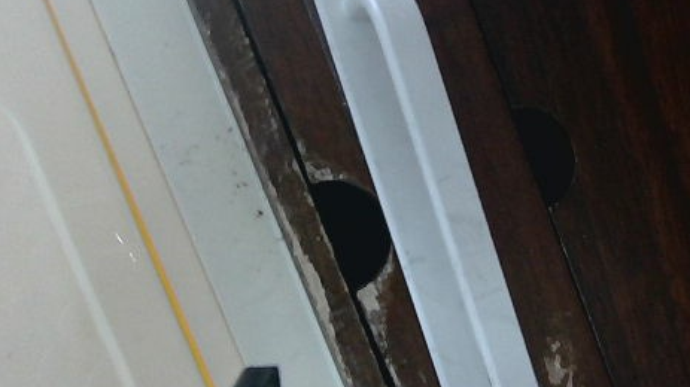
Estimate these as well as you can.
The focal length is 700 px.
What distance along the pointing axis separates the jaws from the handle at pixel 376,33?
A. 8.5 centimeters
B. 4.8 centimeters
A.
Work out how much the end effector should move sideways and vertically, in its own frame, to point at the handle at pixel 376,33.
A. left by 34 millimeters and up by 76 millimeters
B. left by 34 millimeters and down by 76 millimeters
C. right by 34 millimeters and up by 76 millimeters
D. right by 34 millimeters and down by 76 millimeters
A.
